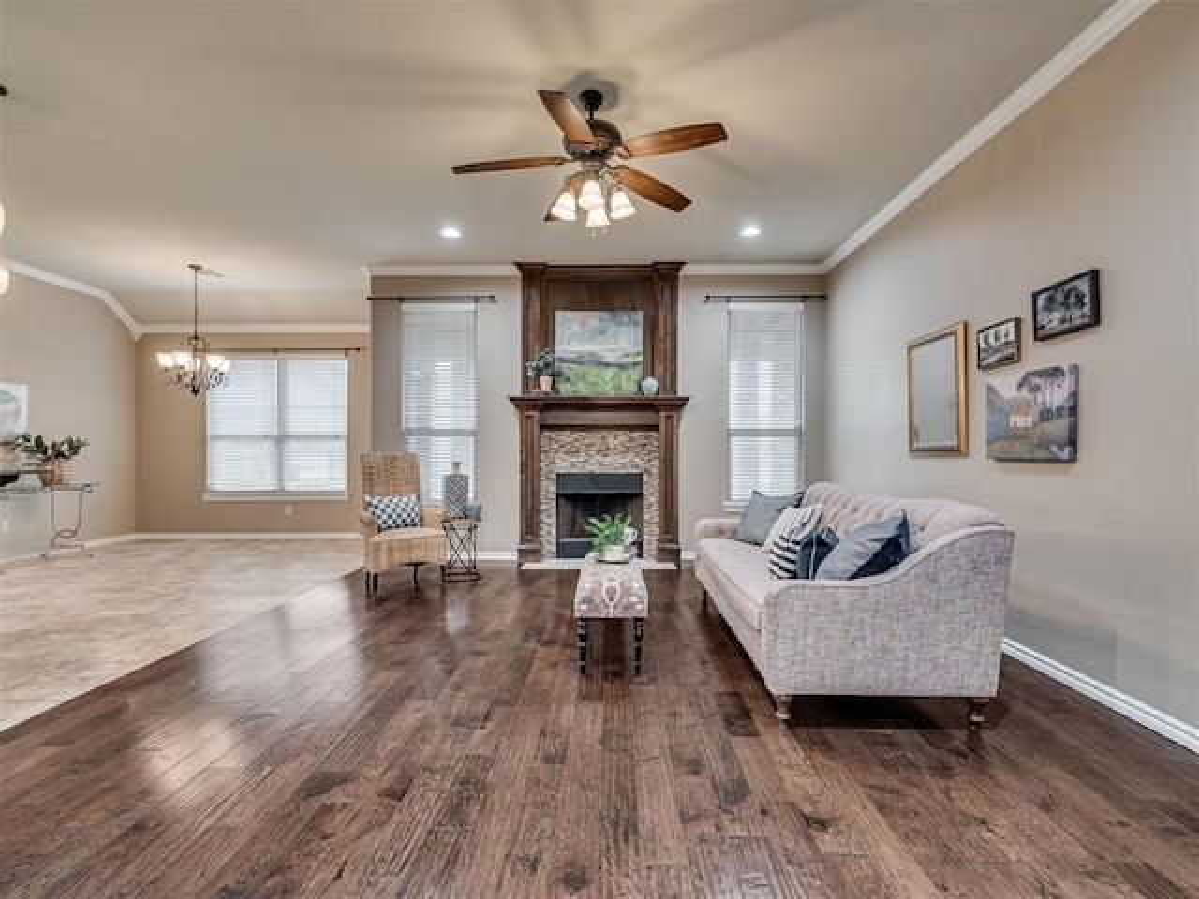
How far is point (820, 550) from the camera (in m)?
2.789
